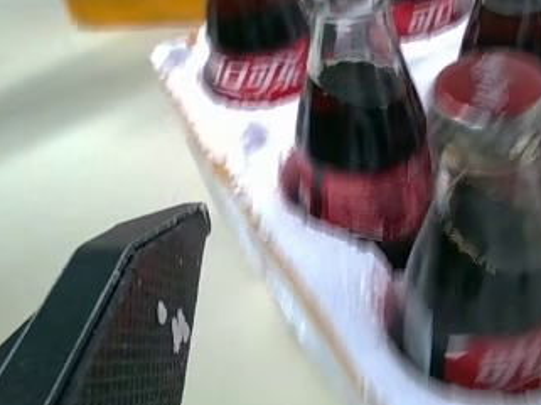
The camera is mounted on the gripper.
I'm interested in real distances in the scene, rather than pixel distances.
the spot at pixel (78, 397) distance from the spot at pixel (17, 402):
0.5 cm.
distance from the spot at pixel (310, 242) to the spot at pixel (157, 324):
14.4 cm.
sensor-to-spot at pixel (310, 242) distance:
22.1 cm.
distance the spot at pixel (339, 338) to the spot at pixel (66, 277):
12.9 cm.
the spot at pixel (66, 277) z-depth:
7.6 cm.
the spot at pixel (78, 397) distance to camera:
6.3 cm.
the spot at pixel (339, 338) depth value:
19.4 cm.
